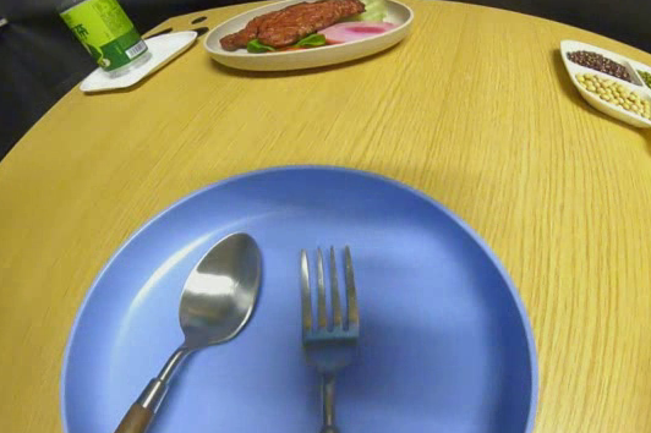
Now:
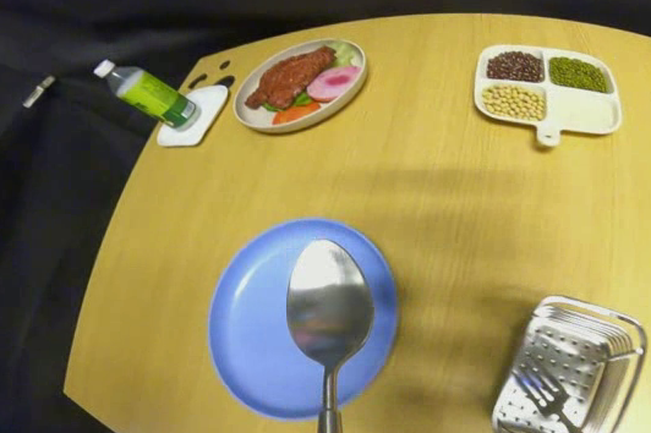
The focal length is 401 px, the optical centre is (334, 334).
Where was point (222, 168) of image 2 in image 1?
[159, 113]
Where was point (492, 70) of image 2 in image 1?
[579, 60]
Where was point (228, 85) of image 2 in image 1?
[199, 31]
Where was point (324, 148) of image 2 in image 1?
[337, 97]
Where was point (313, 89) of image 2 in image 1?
[329, 33]
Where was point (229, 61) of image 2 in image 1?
[206, 17]
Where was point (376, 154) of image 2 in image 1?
[429, 112]
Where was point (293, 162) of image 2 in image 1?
[279, 108]
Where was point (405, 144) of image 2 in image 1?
[476, 109]
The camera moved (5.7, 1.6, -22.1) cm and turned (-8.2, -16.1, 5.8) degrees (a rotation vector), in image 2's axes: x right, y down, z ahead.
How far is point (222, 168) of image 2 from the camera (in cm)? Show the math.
Match in image 1: (159, 113)
Lens distortion: too large to triangulate
Estimated depth: about 50.0 cm
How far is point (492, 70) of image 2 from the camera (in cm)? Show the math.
Match in image 1: (579, 60)
Lens distortion: too large to triangulate
Estimated depth: about 33.6 cm
